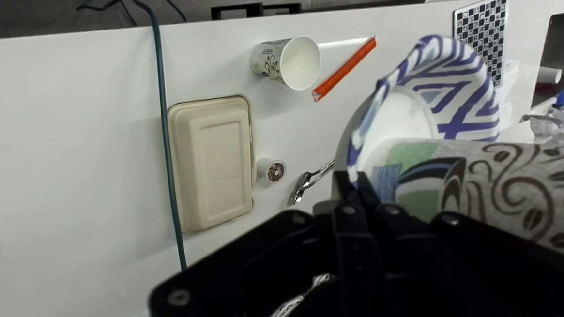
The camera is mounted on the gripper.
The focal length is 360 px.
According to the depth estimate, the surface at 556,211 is 12.4cm from the camera.
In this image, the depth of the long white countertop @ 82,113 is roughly 50.6cm.
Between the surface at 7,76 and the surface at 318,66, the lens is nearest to the surface at 7,76.
